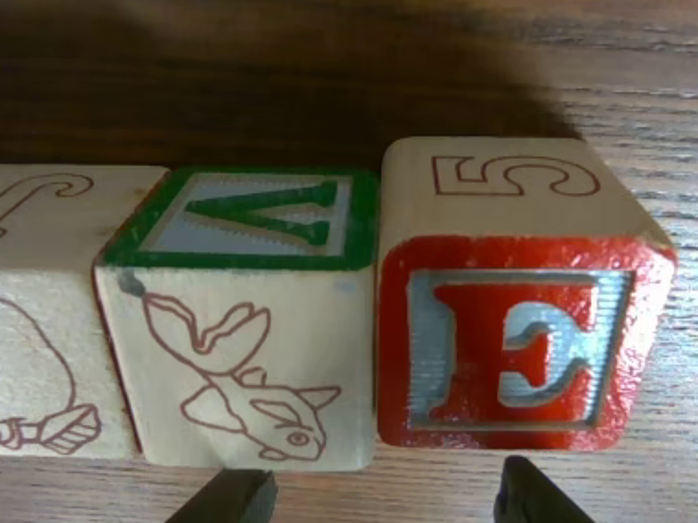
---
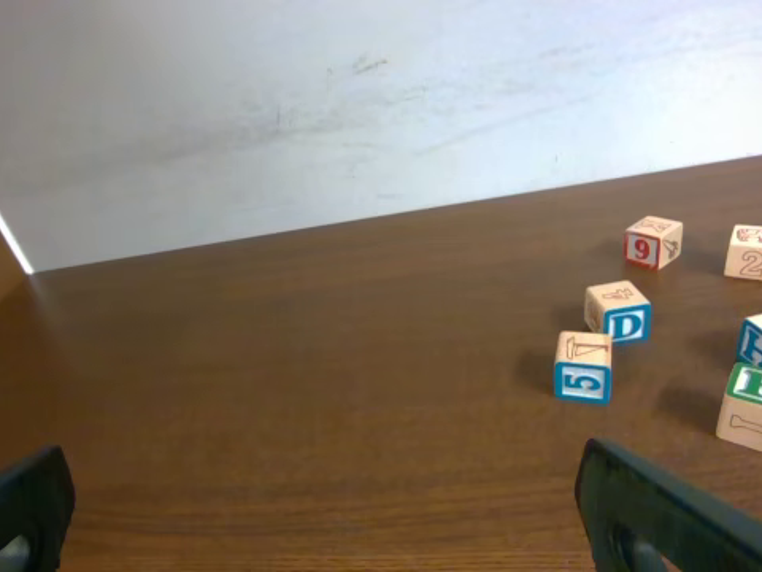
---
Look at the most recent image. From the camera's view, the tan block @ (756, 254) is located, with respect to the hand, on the right.
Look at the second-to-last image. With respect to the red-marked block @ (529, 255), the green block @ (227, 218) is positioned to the left in the frame.
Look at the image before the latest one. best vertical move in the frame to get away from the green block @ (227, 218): down
